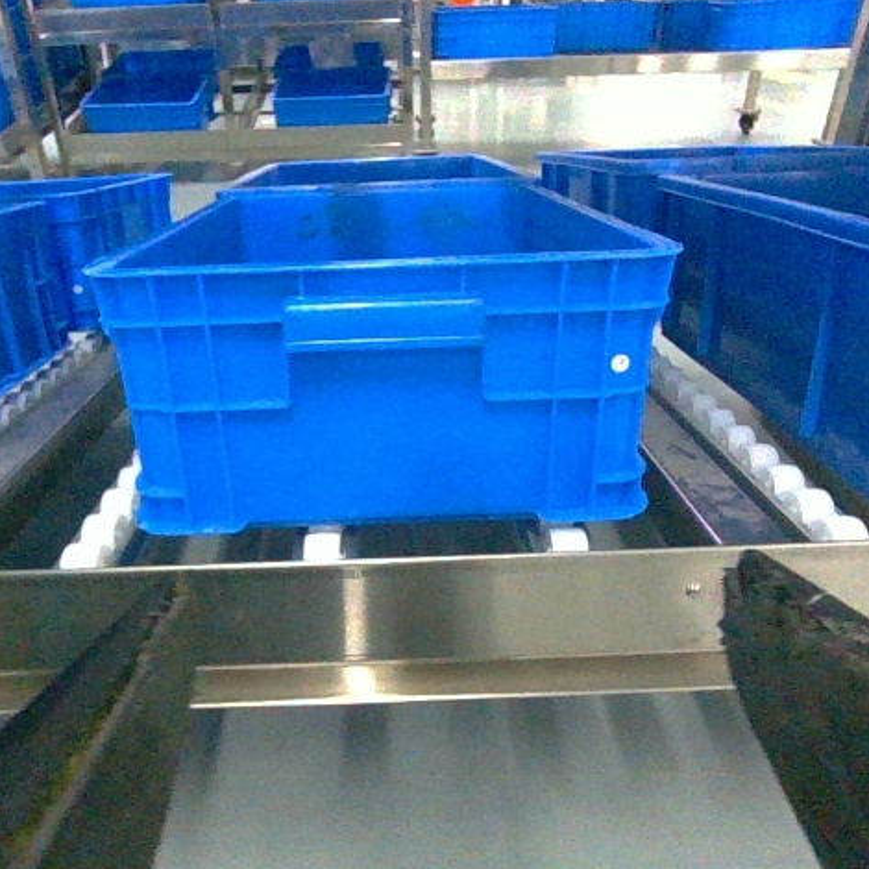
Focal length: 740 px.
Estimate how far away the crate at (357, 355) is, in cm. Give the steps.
Real span ≈ 29.3 cm
Opposite edges: (120, 363), (649, 346)
Span in pixels = √((649 − 120)² + (363 − 346)²) = 529 px
Distance from the camera = focal length × real span / span in pixels = 740 × 29.3 / 529 = 41.0 cm
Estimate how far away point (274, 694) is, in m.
0.417
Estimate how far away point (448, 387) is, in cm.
41.4
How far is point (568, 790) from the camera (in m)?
0.664
